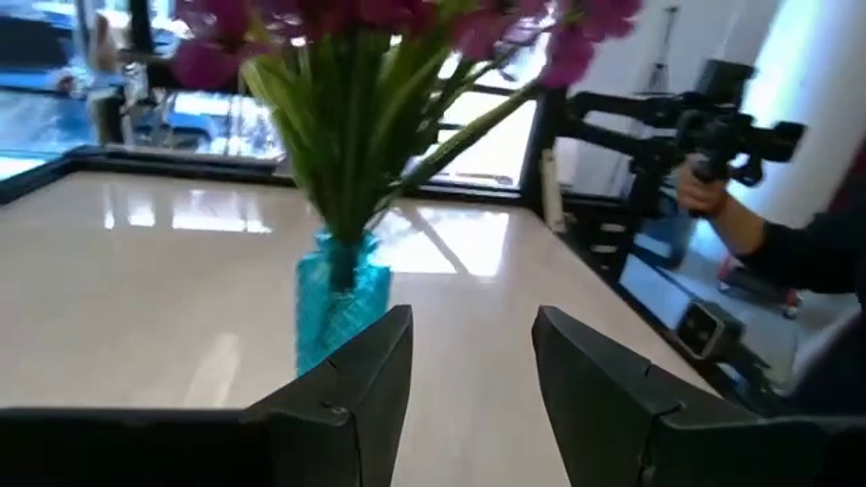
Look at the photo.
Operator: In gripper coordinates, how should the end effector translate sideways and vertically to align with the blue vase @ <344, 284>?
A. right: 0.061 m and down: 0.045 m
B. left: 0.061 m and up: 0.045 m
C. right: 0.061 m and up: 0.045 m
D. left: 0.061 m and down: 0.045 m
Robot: D.
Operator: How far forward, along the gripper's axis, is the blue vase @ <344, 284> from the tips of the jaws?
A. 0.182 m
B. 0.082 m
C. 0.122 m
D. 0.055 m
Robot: C.
